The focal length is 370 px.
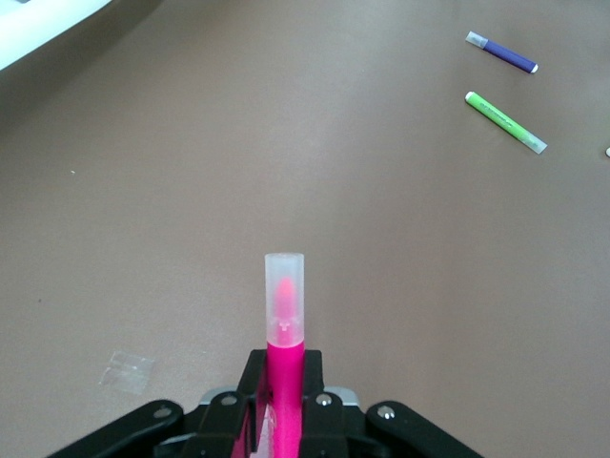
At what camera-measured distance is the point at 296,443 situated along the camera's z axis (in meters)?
0.145

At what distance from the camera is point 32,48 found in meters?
0.414

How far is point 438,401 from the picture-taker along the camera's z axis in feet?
0.964

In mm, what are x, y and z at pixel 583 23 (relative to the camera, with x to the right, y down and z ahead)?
(595, -452, 793)

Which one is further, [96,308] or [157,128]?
[157,128]

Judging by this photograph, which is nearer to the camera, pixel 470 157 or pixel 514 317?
pixel 514 317

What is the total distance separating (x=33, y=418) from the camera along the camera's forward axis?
0.235 meters

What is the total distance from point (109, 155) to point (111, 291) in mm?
145

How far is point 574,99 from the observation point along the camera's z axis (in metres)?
0.605

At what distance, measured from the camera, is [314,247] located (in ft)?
1.142

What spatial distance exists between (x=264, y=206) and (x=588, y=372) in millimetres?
338

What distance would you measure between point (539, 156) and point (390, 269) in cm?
31.3

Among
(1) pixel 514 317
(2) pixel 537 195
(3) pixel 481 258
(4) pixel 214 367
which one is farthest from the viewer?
(2) pixel 537 195

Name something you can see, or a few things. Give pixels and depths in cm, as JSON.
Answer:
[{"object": "pink marker", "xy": [284, 320], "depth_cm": 14.4}]

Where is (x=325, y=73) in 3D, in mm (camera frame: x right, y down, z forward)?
(24, -217, 501)

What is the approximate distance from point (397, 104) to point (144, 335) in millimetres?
414

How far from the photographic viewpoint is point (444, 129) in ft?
1.604

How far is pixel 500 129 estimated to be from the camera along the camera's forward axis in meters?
0.516
